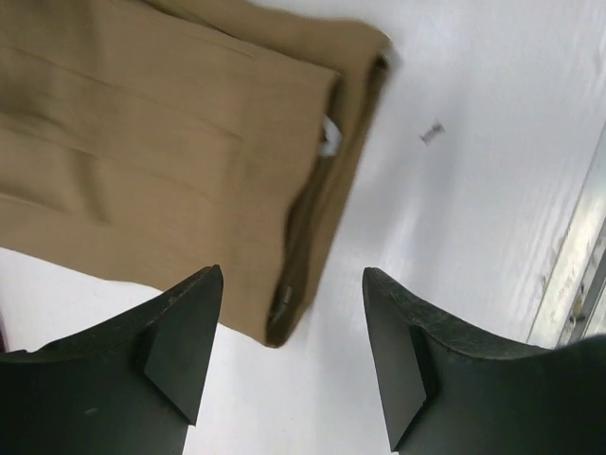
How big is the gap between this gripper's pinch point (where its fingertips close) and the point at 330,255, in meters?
0.07

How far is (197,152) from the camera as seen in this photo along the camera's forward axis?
0.749ft

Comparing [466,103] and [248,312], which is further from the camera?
[248,312]

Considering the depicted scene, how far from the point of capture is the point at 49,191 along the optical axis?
0.29m

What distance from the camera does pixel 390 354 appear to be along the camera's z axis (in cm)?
10.5

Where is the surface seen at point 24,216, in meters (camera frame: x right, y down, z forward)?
(-0.242, -0.014, 0.315)

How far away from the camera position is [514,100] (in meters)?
0.16

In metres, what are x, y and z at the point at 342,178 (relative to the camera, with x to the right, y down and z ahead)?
(0.020, -0.029, 0.201)

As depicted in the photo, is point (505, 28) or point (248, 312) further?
point (248, 312)

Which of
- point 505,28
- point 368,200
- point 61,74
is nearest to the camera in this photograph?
point 505,28

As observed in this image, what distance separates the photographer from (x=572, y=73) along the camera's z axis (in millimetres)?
153

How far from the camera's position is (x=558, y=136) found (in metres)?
0.16

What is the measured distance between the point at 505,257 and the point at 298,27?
0.15 metres

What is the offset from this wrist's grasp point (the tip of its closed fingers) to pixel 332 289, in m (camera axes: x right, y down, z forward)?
(0.022, 0.018, 0.072)

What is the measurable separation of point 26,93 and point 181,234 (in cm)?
16.7

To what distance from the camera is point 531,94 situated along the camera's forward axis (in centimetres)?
16.1

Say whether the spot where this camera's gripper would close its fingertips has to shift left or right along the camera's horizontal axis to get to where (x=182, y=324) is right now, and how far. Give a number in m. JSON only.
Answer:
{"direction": "left", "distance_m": 0.029}

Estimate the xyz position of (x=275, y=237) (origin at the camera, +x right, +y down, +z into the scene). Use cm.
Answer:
(-1.8, 0.3, 21.9)

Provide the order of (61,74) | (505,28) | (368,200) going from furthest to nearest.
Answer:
(61,74), (368,200), (505,28)

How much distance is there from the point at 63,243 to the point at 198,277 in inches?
9.46

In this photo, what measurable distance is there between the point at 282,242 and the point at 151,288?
126 mm

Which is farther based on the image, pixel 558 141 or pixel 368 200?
pixel 368 200

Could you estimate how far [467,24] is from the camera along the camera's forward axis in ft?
0.54

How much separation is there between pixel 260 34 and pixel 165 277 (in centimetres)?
17.2

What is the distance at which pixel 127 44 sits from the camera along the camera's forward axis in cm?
23.2

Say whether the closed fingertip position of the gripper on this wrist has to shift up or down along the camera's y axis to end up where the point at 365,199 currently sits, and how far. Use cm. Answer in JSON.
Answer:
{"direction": "up", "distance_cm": 3.4}

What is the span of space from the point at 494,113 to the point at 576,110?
3.1 cm
